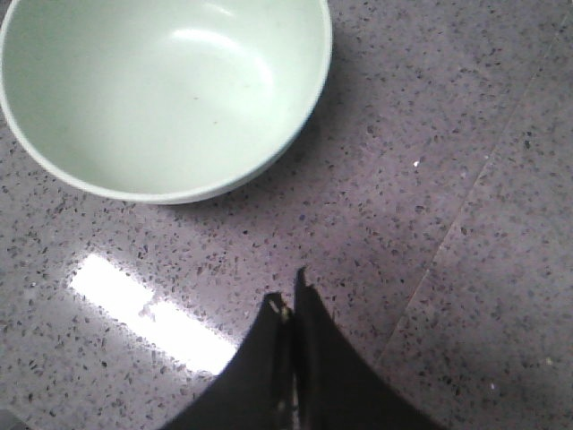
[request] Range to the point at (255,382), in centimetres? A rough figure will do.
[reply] The camera is 7 cm from the point at (255,382).
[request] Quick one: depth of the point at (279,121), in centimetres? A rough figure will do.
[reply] The camera is 21 cm from the point at (279,121).
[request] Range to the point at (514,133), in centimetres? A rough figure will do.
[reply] 21 cm, roughly.
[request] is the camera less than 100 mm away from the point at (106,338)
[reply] no
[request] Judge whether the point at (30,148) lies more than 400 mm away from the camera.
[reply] no
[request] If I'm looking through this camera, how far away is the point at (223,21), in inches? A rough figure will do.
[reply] Maybe 9 in.
